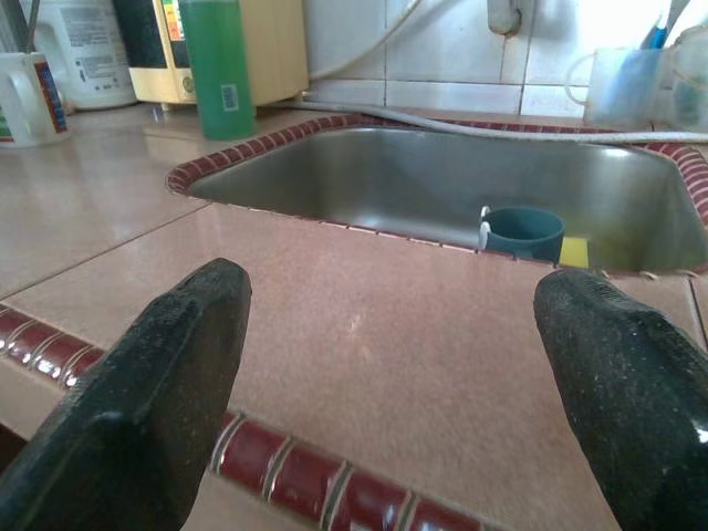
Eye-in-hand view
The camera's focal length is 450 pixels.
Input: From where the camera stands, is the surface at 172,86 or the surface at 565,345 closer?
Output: The surface at 565,345.
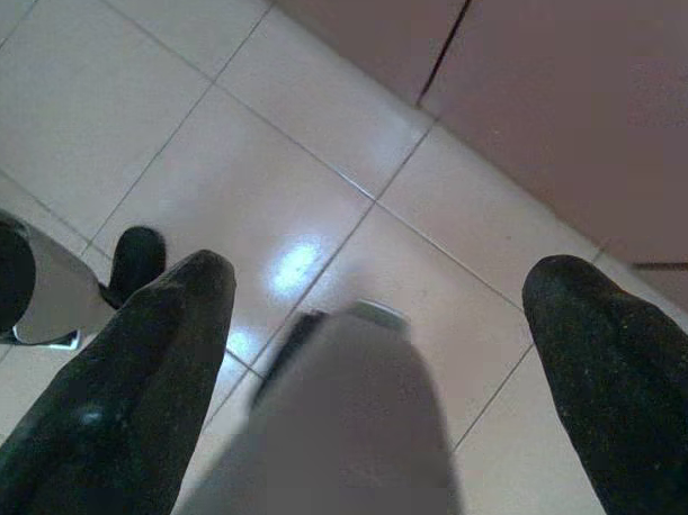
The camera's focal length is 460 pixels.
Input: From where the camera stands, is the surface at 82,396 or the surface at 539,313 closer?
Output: The surface at 82,396.
